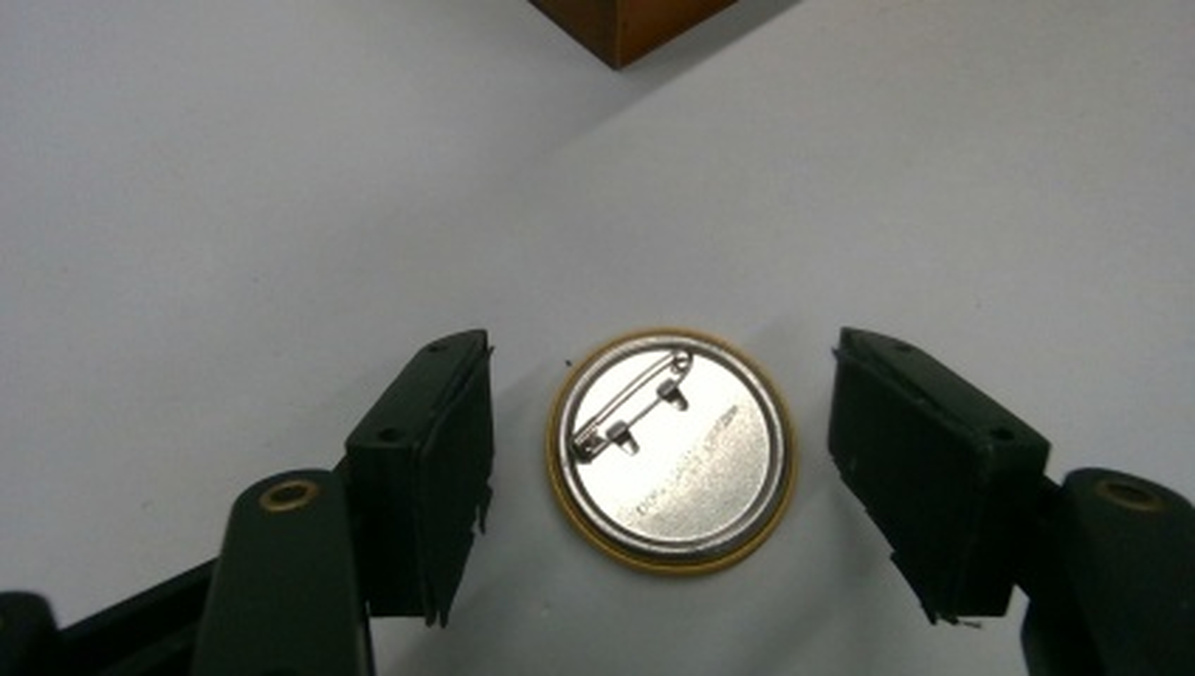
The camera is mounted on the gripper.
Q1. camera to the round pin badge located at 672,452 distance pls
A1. Approx. 110 millimeters.

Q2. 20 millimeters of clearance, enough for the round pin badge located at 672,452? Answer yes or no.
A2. No.

